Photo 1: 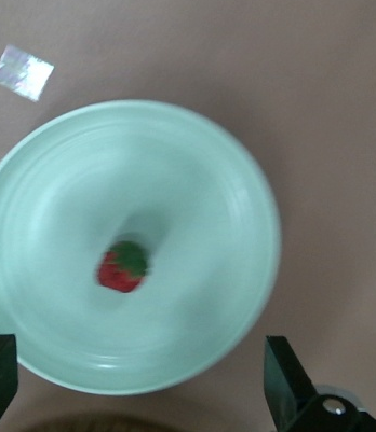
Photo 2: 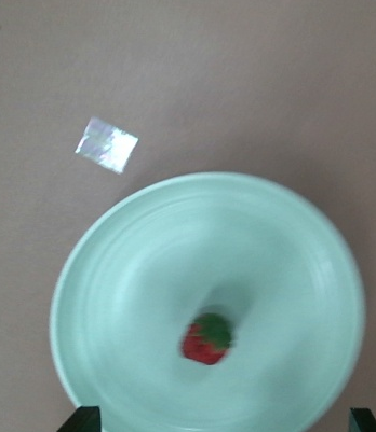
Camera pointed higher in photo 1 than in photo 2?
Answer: no
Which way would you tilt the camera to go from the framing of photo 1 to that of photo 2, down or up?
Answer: up
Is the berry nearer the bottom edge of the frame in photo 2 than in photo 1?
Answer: yes
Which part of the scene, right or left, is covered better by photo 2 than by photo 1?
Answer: left
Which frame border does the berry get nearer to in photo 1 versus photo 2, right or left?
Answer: left
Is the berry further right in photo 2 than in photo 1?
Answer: yes
